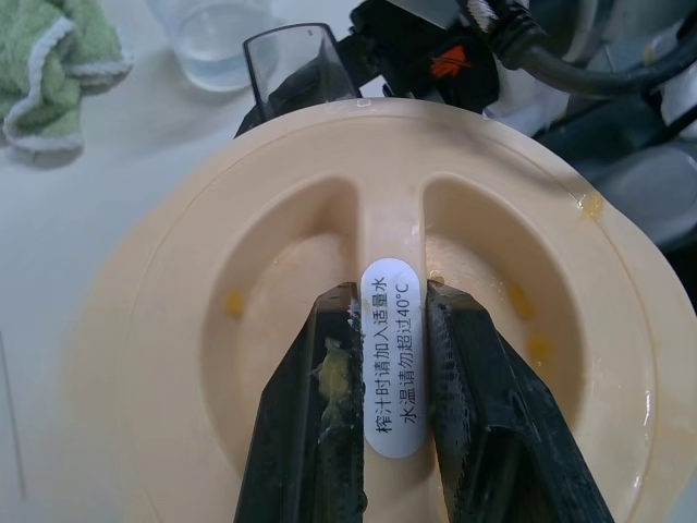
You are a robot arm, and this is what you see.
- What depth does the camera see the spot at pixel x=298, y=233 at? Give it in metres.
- about 0.126 metres
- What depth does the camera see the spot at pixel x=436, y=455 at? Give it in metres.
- about 0.085 metres
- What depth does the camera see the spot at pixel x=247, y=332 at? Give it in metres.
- about 0.117 metres
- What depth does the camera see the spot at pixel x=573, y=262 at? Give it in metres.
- about 0.110 metres
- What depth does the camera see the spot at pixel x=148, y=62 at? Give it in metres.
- about 0.359 metres
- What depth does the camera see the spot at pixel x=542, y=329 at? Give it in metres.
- about 0.113 metres
